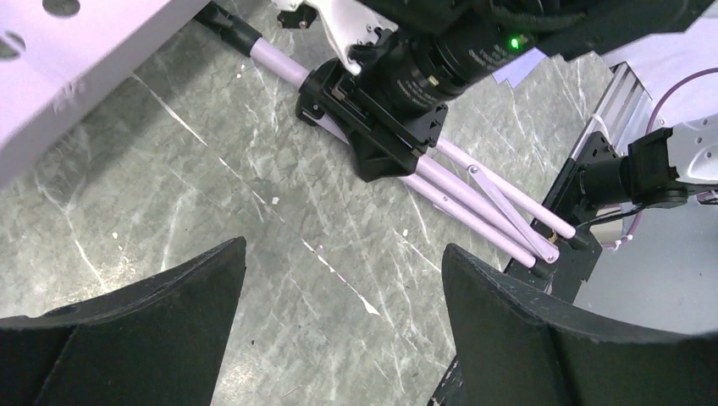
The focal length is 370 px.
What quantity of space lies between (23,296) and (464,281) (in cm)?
29.9

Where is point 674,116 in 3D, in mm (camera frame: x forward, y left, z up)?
(666, -583, 164)

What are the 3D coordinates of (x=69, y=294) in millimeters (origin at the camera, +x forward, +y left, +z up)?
(261, 208, -65)

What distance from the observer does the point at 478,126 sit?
0.467 metres

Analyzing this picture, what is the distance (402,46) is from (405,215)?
0.620ft

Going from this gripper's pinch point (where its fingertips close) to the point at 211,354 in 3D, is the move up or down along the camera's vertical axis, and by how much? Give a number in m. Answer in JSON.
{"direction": "down", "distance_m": 0.030}

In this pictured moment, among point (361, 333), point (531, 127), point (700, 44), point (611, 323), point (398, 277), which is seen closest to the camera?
point (611, 323)

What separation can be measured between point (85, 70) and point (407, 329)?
1.113ft

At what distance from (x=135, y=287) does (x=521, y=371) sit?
9.4 cm

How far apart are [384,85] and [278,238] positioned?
0.536ft

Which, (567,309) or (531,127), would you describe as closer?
(567,309)

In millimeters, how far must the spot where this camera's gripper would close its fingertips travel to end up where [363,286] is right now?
223

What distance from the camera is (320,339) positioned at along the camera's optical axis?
13.21 inches

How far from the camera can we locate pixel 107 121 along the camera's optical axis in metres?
0.288

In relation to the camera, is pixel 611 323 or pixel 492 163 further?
pixel 492 163

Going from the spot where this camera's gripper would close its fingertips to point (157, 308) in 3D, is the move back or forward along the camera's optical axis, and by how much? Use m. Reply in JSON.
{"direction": "back", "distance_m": 0.067}

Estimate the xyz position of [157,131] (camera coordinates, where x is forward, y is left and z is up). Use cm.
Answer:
(30.3, 16.7, 6.2)

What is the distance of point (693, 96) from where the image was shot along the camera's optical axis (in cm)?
62.7

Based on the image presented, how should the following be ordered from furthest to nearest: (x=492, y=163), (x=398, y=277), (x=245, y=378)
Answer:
(x=492, y=163)
(x=398, y=277)
(x=245, y=378)

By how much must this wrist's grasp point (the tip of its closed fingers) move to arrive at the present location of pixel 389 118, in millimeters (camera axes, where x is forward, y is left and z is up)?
(129, -30, 83)

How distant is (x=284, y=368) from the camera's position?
317mm

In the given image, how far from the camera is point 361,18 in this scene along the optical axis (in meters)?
0.267

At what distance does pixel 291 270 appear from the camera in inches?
13.14

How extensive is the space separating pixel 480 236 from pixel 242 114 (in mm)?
300

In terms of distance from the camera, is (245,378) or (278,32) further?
(278,32)

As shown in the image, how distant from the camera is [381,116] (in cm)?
28.0

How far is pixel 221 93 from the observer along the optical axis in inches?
13.04
